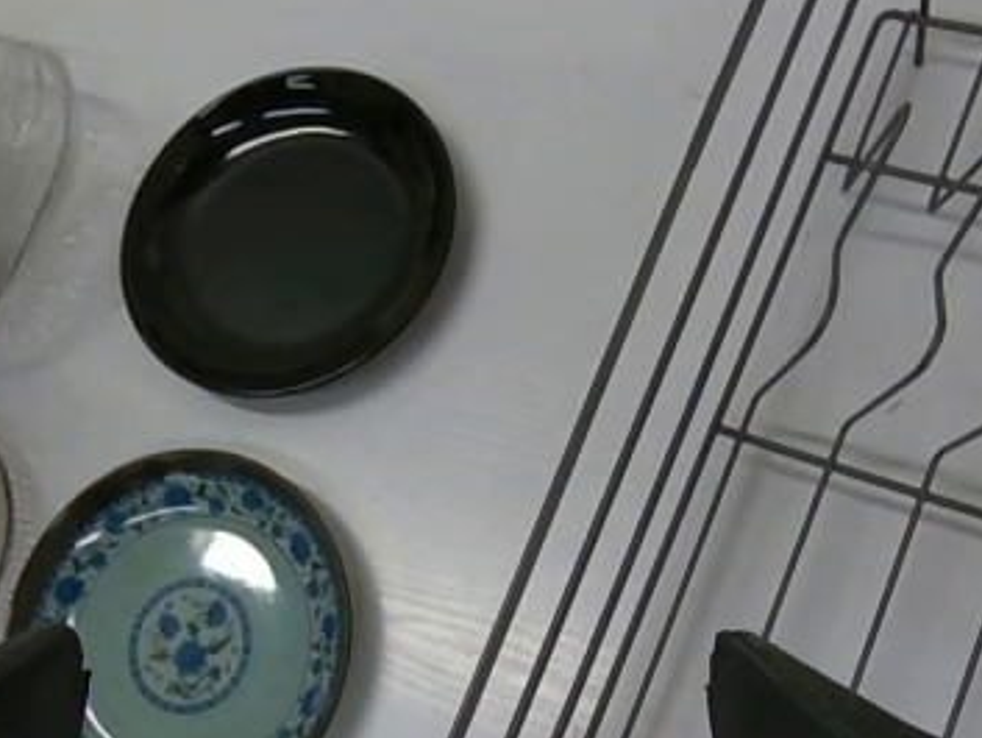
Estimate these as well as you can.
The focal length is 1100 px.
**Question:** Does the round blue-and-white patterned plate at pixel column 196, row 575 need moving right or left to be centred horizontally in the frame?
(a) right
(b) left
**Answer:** a

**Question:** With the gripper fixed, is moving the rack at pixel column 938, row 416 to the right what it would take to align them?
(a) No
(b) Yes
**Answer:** a

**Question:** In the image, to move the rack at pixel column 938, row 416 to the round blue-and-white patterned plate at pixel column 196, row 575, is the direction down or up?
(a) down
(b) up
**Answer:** a

